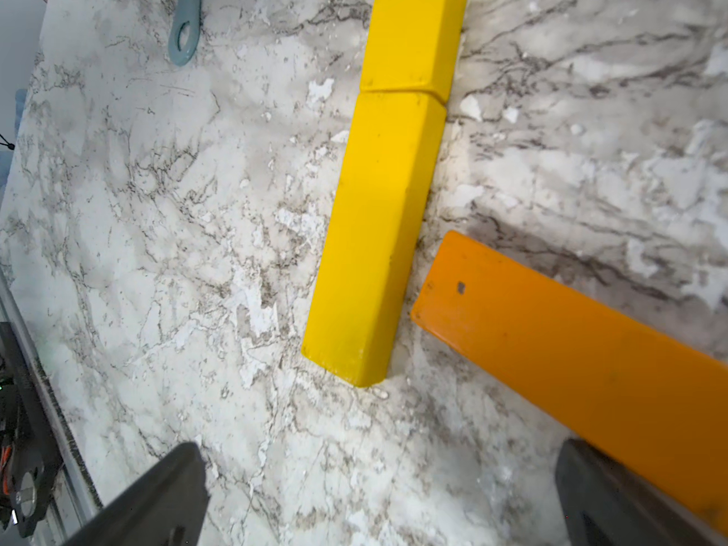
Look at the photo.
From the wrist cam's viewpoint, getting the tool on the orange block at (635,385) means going up.
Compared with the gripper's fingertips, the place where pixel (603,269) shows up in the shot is higher.
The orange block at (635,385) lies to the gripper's right.
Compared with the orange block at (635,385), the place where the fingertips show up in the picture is lower.
